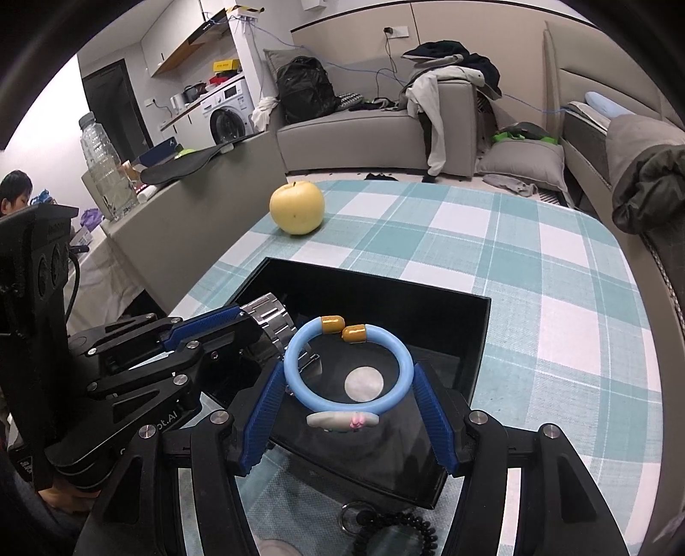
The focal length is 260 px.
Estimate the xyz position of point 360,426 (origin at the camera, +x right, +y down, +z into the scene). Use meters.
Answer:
(0.004, 0.049, 0.089)

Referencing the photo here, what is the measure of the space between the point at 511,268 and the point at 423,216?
14.3cm

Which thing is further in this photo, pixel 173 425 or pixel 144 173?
pixel 144 173

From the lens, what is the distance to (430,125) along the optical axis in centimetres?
96.3

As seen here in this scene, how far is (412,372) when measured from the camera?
111 millimetres

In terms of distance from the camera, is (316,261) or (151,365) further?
(316,261)

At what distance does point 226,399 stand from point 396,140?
1.294 metres

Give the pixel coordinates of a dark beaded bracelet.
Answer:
[398,528]

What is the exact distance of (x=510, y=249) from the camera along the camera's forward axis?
26.4 centimetres

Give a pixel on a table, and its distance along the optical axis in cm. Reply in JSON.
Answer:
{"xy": [535, 257], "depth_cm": 24.8}

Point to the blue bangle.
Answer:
[347,368]

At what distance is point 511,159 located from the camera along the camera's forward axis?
980mm

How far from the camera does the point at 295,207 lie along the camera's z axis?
0.313 metres

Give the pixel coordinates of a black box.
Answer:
[478, 338]

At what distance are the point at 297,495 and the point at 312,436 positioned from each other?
47 mm

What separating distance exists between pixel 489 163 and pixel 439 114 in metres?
0.374

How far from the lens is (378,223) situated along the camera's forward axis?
34.3cm

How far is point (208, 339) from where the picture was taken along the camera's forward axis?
127 mm

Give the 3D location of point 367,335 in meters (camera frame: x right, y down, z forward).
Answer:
(0.009, 0.020, 0.130)

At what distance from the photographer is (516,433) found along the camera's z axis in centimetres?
6.6

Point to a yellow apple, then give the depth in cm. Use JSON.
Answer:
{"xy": [296, 208], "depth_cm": 31.4}

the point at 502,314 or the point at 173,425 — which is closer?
the point at 173,425
